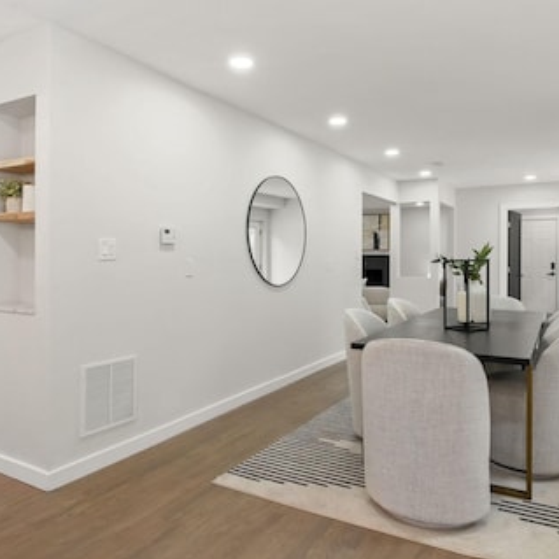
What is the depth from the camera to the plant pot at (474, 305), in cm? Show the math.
Edges: (471, 281), (471, 325)
True size across the line of sight ≈ 28.3 cm
Size in pixels = 325 - 281 = 44 px
Focal length ≈ 520 px
Distance = focal length · true size / size in pixels = 520 · 28.3 / 44 = 334.5 cm
